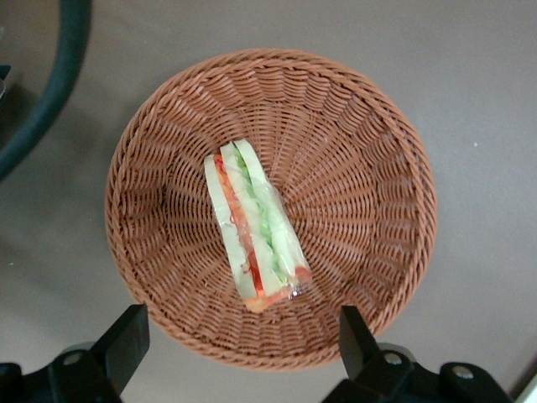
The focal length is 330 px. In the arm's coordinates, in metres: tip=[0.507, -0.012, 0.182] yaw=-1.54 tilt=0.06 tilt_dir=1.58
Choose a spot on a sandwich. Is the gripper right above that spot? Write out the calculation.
Sandwich: at (252, 227)
Spot straight below the gripper: (257, 267)
Gap right in the image ≈ -0.006 m
Gap up in the image ≈ 0.022 m
Image right, in the arm's axes = (cos(yaw), sin(yaw)) = (cos(-1.54), sin(-1.54)) = (0.031, -1.000)
Image up, in the arm's axes = (-sin(yaw), cos(yaw)) = (1.000, 0.031)
Move = gap right · image right + gap up · image up = -0.006 · (0.031, -1.000) + 0.022 · (1.000, 0.031) = (0.022, 0.007) m
Goal = tip + move = (0.507, -0.012) + (0.022, 0.007) = (0.529, -0.005) m
Distance to move = √(0.022² + 0.007²) = 0.023 m
Lined up (within 0.02 m)? 0.023 ≥ 0.02, so no
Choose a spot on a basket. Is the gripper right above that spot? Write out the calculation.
Basket: at (370, 168)
Spot straight below the gripper: (257, 267)
Gap right in the image ≈ 0.100 m
Gap up in the image ≈ 0.062 m
Image right, in the arm's axes = (cos(yaw), sin(yaw)) = (cos(-1.54), sin(-1.54)) = (0.031, -1.000)
Image up, in the arm's axes = (-sin(yaw), cos(yaw)) = (1.000, 0.031)
Move = gap right · image right + gap up · image up = 0.100 · (0.031, -1.000) + 0.062 · (1.000, 0.031) = (0.065, -0.098) m
Goal = tip + move = (0.507, -0.012) + (0.065, -0.098) = (0.572, -0.110) m
Distance to move = √(0.065² + (-0.098)²) = 0.118 m
Lined up (within 0.02 m)? 0.118 ≥ 0.02, so no
